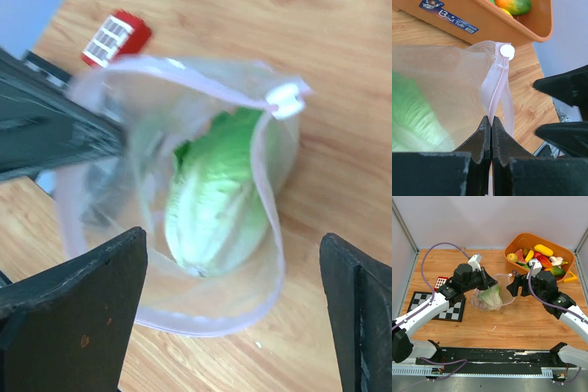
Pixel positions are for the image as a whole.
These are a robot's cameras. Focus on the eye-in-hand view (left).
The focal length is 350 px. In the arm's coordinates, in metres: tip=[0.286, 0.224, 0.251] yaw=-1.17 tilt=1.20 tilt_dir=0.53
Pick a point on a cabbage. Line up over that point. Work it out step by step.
Cabbage: at (218, 196)
Where the gripper would land: (317, 274)
Error right in the image ≈ -0.056 m
Error up in the image ≈ 0.055 m
Image right, in the arm's axes = (cos(yaw), sin(yaw)) = (cos(-1.17), sin(-1.17)) = (0.390, -0.921)
Image up, in the arm's axes = (-sin(yaw), cos(yaw)) = (0.921, 0.390)
Move = error right · image right + error up · image up = -0.056 · (0.390, -0.921) + 0.055 · (0.921, 0.390) = (0.029, 0.073) m
Goal = tip + move = (0.286, 0.224) + (0.029, 0.073) = (0.315, 0.297) m
Distance to move = √(0.029² + 0.073²) = 0.079 m
Lined up to begin with (within 0.02 m)? 0.079 ≥ 0.02, so no
